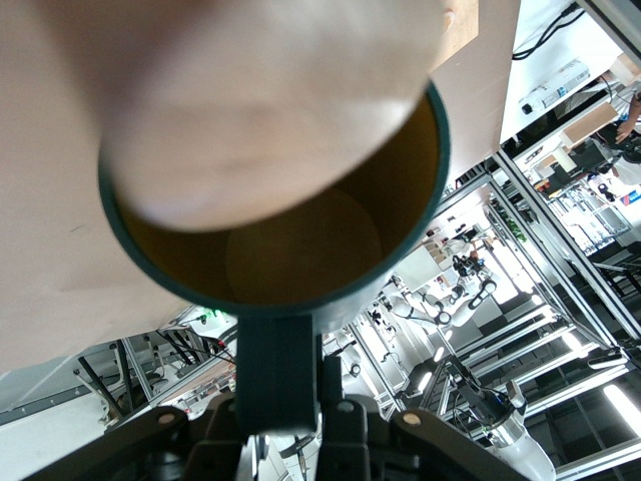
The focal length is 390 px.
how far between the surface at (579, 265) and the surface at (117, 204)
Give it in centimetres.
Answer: 177 cm
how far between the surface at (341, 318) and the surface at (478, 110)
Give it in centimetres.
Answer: 106 cm
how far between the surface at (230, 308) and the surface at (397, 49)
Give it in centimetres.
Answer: 8 cm
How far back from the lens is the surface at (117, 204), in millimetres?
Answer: 102 mm
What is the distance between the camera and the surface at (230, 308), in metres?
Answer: 0.09 m
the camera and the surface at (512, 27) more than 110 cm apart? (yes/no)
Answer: no
